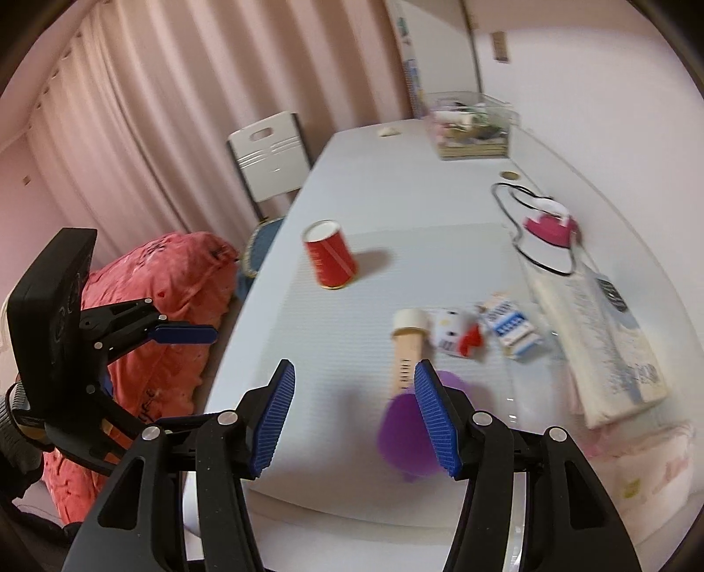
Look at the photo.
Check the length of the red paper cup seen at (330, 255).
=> Approx. 10.0 cm.
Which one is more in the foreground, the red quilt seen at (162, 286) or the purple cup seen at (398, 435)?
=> The purple cup.
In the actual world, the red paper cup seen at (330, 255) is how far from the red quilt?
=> Approx. 106.3 cm.
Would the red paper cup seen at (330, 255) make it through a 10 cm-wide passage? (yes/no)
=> Yes.
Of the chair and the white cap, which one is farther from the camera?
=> The chair.
